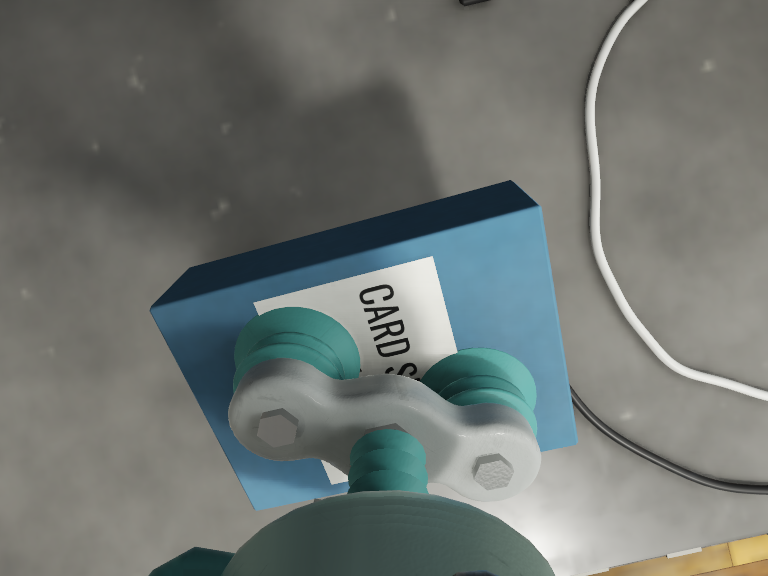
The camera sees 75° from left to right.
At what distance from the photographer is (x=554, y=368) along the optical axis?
0.129 metres

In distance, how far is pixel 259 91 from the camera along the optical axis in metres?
0.228

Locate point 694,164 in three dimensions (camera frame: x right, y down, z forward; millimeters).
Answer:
(140, -56, 224)

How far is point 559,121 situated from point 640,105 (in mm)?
37

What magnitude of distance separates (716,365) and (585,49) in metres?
0.154

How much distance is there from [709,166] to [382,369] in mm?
191

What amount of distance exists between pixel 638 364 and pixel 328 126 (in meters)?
0.177

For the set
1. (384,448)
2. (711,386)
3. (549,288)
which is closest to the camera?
(384,448)

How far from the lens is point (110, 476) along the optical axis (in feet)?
0.743

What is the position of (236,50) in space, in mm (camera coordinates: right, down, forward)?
(-68, -109, 229)

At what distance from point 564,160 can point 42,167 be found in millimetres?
239

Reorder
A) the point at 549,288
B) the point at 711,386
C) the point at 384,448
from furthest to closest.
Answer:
the point at 711,386, the point at 549,288, the point at 384,448

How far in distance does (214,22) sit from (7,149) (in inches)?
4.42

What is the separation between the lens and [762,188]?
0.732ft

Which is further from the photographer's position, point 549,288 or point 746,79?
point 746,79

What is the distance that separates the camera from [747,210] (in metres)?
0.223

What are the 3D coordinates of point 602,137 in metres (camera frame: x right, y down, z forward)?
(0.099, -0.068, 0.225)

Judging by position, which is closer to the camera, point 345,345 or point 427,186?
point 345,345

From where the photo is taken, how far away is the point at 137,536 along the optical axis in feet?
0.741

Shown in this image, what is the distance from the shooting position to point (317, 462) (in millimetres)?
142

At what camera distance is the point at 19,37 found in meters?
0.230

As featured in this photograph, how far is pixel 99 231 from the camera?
228 millimetres
